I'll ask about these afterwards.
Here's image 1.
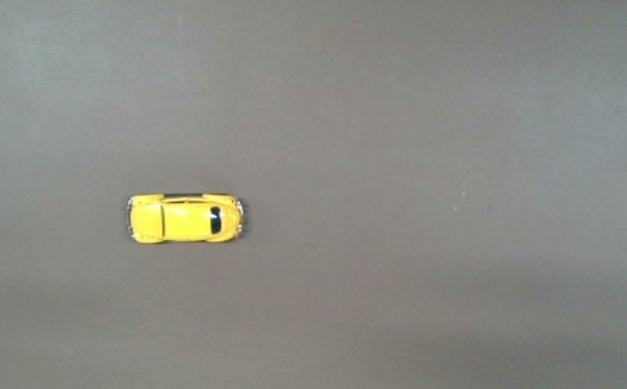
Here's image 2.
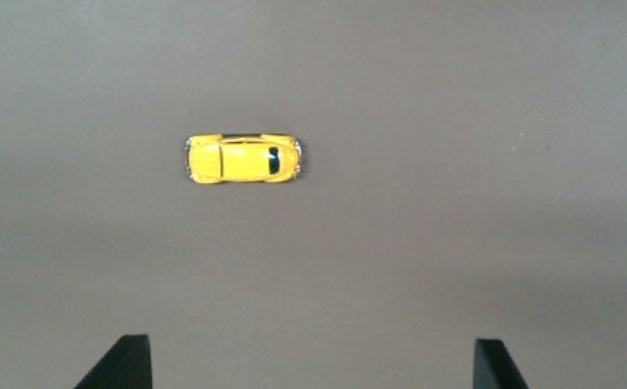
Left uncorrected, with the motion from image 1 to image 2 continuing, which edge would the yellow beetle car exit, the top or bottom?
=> top
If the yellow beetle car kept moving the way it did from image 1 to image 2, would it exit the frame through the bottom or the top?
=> the top
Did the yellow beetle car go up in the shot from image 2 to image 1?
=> no
